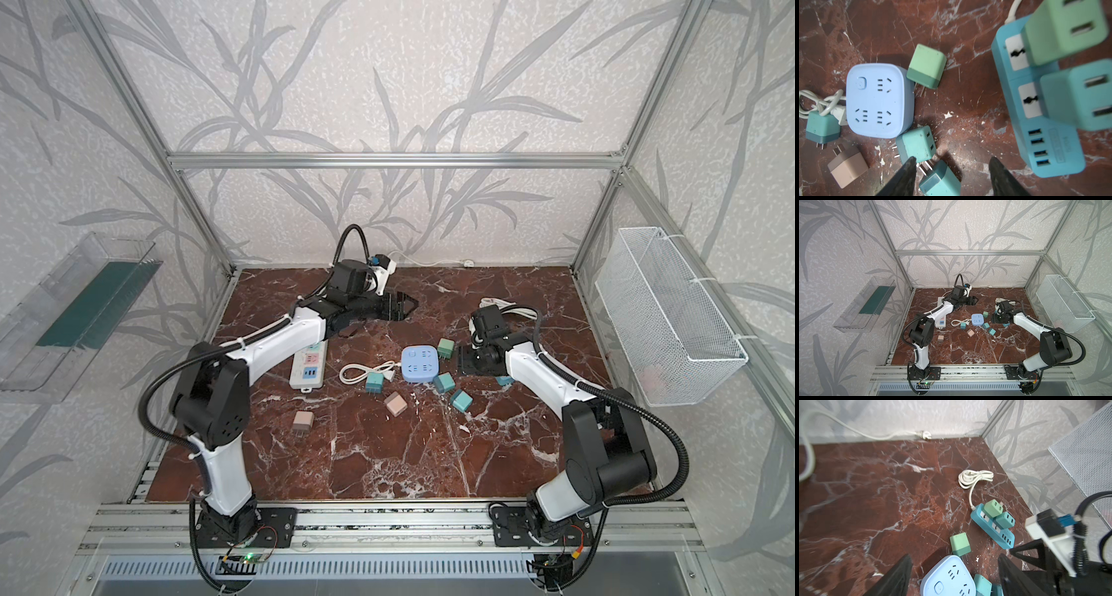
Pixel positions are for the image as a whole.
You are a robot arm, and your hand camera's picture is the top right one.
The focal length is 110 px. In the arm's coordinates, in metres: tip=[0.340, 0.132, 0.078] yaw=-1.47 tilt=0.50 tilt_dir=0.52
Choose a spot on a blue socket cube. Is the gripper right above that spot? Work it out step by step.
Blue socket cube: at (875, 100)
Where the gripper would land: (960, 134)
Offset right in the image ~ -0.116 m
Offset up in the image ~ 0.048 m
Image right, in the arm's axes = (cos(yaw), sin(yaw)) = (cos(-1.47), sin(-1.47)) = (0.101, -0.995)
Image up, in the arm's axes = (-sin(yaw), cos(yaw)) = (0.995, 0.101)
Move = offset right * image right + offset up * image up = -0.116 * (0.101, -0.995) + 0.048 * (0.995, 0.101) = (0.036, 0.120) m
New position = tip + move = (0.340, 0.132) + (0.036, 0.120) = (0.376, 0.252) m
Distance to move = sqrt(0.036**2 + 0.120**2) = 0.125 m
Lined up (within 0.02 m)? 0.125 >= 0.02, so no
